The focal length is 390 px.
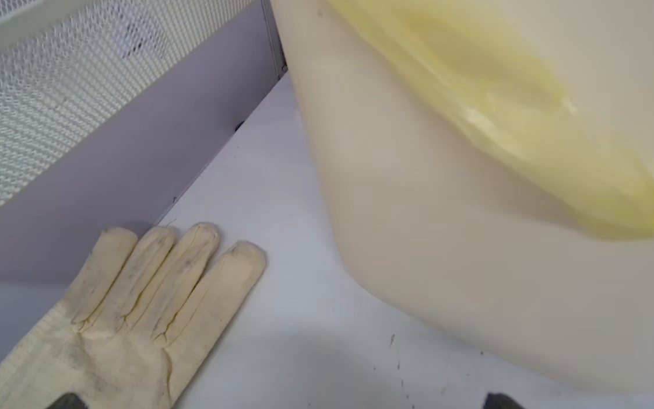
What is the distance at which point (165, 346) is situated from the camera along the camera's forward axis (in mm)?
227

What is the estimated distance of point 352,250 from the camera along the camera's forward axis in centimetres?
20.8

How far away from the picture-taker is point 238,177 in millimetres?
342

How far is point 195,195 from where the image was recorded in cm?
33.3

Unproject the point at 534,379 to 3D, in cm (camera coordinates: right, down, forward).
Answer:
(9.7, 7.8, 20.3)

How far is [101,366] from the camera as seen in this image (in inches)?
8.75

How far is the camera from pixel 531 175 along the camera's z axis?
86 mm

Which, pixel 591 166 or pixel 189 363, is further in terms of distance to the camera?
pixel 189 363

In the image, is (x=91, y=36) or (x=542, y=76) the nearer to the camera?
(x=542, y=76)

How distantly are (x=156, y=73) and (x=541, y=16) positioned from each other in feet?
0.547

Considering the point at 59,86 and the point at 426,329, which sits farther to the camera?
the point at 426,329

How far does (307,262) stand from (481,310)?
0.120 m

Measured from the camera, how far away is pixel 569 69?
0.083 meters

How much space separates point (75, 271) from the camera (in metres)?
0.298

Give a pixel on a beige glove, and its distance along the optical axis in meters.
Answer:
(126,335), 0.235 meters

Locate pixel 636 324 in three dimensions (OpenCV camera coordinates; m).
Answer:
(0.103, 0.037, 0.146)

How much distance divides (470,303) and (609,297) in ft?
0.169

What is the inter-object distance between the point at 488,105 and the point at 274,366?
18.2cm
